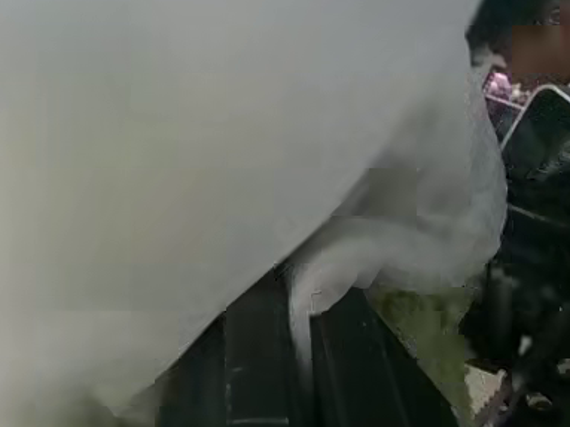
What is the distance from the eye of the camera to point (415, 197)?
87 millimetres

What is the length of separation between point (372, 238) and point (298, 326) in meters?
0.018

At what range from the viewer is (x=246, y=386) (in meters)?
0.060

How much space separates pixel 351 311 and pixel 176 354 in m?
0.021

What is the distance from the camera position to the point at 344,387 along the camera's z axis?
0.204 ft

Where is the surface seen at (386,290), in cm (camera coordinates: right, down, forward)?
(1.4, 1.1, 8.2)

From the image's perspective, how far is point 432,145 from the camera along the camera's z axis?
8.3 cm

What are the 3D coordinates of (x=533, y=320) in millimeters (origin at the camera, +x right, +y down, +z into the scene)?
(44, 19, 109)

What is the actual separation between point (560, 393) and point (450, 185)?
4.7cm

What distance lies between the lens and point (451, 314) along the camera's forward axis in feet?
0.294

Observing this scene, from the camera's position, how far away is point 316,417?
6.3 centimetres

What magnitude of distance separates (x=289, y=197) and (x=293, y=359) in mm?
20

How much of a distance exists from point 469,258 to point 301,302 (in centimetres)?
3.3

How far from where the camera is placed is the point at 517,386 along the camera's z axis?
0.110 metres

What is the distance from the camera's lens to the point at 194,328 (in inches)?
2.73

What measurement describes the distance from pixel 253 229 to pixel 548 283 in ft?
0.213

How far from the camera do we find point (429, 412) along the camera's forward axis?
63 millimetres

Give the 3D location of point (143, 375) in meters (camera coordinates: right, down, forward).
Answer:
(-0.017, 0.020, 0.069)
